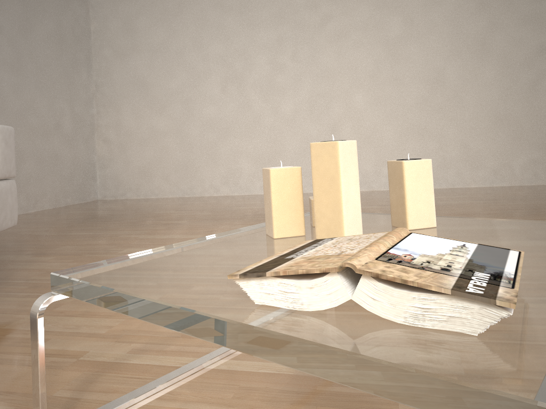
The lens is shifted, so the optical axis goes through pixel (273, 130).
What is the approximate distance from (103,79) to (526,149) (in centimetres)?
428

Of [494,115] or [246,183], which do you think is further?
[246,183]

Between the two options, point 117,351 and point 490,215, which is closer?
point 117,351

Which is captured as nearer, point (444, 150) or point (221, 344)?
point (221, 344)

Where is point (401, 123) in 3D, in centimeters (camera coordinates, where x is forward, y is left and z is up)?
(432, -119, 6)

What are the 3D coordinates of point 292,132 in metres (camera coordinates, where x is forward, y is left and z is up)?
(4.59, -0.20, -0.02)

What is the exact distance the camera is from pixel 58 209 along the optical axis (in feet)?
14.3

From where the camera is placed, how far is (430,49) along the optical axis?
427 cm

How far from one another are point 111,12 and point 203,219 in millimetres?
3100

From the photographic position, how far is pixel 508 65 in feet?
13.4

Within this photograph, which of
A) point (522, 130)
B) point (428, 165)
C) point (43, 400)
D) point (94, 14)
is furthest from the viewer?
point (94, 14)

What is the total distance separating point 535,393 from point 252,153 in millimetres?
4396

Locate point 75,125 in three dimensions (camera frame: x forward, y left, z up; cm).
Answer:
(485, 205, 4)

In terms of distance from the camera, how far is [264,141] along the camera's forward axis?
466cm

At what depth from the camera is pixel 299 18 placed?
4.60m

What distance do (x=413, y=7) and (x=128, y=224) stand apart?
123 inches

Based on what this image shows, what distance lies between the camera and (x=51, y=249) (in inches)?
90.8

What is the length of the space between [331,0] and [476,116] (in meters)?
1.73

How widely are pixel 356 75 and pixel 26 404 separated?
13.0ft

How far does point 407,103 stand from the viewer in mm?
4310

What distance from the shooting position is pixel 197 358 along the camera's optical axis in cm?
97

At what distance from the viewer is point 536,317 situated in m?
0.44

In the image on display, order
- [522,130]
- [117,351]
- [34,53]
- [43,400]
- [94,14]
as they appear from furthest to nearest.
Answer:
[94,14], [34,53], [522,130], [117,351], [43,400]
